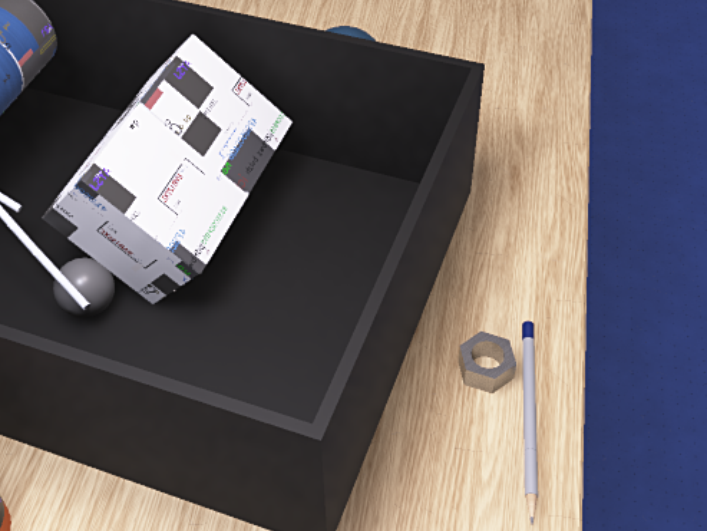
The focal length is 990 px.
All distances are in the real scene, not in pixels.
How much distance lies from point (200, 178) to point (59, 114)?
220 mm

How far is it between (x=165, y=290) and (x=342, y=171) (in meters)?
0.179

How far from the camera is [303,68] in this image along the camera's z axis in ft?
2.293

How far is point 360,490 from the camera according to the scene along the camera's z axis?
584 millimetres

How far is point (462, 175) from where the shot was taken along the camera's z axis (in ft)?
2.237

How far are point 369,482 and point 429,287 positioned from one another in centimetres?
14.6

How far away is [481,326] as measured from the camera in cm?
66.1

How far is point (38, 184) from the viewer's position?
2.452ft

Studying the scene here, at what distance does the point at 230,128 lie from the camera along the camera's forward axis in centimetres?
67.5

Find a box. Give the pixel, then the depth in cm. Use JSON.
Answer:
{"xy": [171, 172], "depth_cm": 63.2}

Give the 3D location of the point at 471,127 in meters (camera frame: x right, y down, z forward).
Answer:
(0.079, -0.093, 0.663)

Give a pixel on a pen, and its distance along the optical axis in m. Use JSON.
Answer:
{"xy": [529, 418], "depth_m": 0.606}

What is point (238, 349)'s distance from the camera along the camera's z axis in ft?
2.121

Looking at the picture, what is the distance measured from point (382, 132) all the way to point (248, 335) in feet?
0.594

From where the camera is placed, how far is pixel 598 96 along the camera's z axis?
189.5cm

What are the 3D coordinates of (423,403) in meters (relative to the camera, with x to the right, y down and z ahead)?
(0.044, 0.086, 0.622)
